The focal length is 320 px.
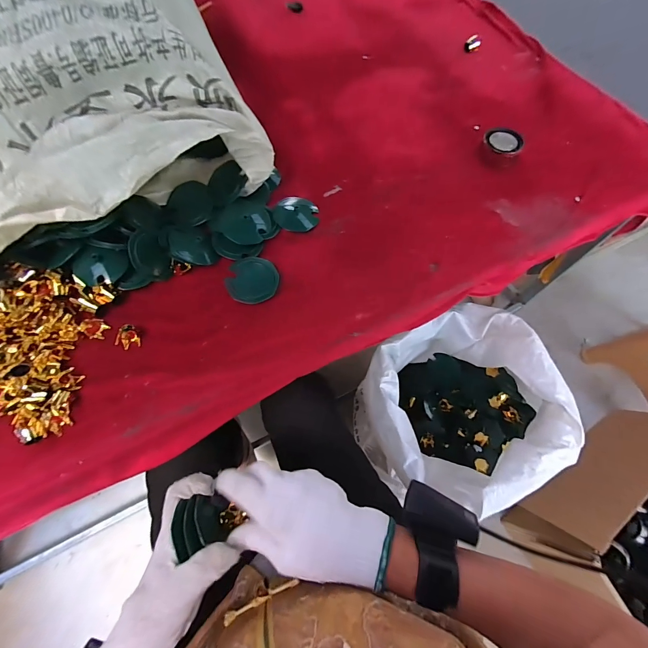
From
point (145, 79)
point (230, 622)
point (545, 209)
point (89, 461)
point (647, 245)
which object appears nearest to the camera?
point (230, 622)

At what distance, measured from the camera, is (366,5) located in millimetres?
818

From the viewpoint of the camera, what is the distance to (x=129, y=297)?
46.3 cm

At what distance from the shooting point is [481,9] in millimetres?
791

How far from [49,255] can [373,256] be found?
0.482m

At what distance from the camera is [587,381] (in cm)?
124.8

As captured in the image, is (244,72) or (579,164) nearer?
(579,164)

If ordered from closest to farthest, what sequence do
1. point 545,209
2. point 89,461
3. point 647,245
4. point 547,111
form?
point 89,461 → point 545,209 → point 547,111 → point 647,245

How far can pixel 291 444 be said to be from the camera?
521mm

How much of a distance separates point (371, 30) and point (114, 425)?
39.78 inches

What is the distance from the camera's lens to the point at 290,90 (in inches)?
26.75

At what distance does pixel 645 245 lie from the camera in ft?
4.570

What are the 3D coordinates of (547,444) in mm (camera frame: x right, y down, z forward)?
(367, 198, 517)

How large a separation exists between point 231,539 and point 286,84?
82.6 centimetres

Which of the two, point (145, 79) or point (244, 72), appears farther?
point (244, 72)

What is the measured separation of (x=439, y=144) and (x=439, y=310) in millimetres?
320

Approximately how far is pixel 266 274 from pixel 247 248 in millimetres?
61

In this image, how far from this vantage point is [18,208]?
40.7 centimetres

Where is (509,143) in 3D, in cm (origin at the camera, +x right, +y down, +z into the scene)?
(32.4, -31.4, 55.0)

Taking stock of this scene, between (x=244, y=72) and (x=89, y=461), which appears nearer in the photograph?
(x=89, y=461)

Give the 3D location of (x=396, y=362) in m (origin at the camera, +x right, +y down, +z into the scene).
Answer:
(0.149, 0.079, 0.652)

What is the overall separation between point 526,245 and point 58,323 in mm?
713
